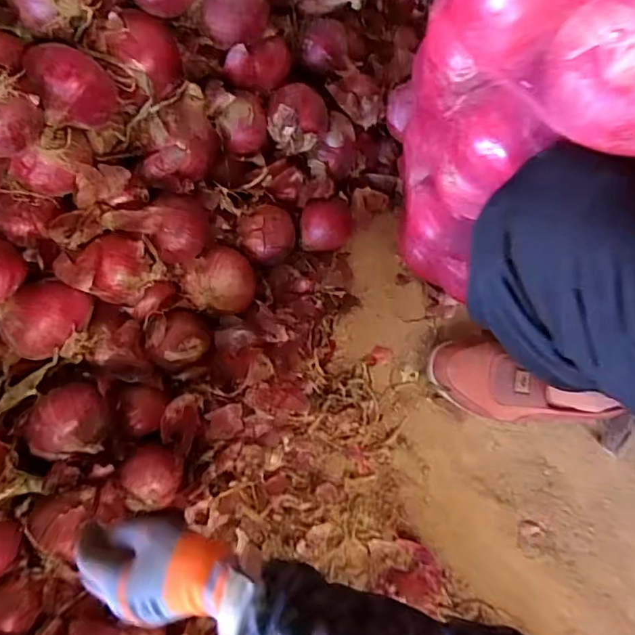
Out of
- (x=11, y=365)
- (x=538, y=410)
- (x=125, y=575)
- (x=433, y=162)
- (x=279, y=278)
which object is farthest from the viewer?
(x=279, y=278)

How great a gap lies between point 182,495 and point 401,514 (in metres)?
0.269

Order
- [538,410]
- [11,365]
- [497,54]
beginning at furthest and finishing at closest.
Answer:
[538,410]
[11,365]
[497,54]

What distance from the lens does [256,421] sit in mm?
650

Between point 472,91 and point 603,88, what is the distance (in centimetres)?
12.9

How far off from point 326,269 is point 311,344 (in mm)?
103

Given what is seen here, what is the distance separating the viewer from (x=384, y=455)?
2.130 feet

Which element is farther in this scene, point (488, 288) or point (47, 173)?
point (47, 173)

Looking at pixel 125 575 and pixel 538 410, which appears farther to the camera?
pixel 538 410

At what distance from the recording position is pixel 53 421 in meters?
0.517

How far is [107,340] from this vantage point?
23.25 inches

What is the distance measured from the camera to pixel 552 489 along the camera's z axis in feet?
2.111

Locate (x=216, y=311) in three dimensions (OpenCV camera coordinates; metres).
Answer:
(-0.127, -0.007, 0.636)

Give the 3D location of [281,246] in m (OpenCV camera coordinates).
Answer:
(-0.044, -0.088, 0.627)

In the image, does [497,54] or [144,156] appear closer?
[497,54]

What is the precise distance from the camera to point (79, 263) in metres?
0.537

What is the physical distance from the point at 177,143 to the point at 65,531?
0.425 metres

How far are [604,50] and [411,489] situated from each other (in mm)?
534

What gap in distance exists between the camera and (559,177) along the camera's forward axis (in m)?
0.279

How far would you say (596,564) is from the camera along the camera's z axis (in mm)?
628

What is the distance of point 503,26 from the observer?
11.05 inches

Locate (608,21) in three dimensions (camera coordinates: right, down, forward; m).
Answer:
(0.137, -0.139, 0.233)

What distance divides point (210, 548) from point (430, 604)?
34.5 centimetres
